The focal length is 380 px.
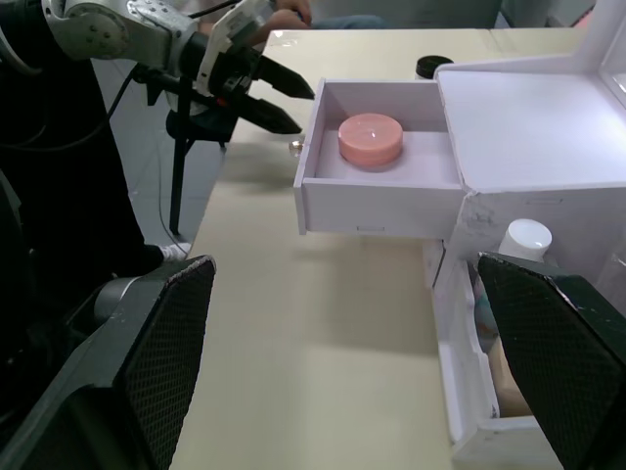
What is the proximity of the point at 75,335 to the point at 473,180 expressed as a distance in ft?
1.469

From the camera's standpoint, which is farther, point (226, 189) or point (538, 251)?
point (226, 189)

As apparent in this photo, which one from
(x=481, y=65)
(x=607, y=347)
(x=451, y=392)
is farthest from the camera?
(x=481, y=65)

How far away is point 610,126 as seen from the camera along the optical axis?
26.3 cm

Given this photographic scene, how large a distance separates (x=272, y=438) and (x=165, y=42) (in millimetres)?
366

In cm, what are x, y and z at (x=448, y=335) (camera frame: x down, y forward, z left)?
(7.1, 26.5, -9.3)

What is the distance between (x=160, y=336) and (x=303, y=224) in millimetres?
206

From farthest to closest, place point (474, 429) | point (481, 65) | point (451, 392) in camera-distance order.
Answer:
1. point (481, 65)
2. point (451, 392)
3. point (474, 429)

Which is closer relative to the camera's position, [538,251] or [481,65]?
[538,251]

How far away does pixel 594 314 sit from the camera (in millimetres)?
66

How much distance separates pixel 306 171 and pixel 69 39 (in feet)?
0.950

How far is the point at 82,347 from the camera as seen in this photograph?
61 millimetres

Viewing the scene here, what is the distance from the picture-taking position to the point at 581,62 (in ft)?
1.026

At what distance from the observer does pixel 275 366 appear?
0.284m

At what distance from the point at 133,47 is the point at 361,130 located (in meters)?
0.249

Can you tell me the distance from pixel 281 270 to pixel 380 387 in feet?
0.423

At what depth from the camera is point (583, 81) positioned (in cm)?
30.9

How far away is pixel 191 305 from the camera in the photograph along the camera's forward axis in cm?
8.3

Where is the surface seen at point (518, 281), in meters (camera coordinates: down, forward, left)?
(0.011, 0.084, -0.045)

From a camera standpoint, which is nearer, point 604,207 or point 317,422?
point 604,207

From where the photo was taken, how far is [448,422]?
0.246m

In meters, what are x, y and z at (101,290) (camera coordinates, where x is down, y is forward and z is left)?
(0.075, 0.490, 0.273)

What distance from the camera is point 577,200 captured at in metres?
0.217
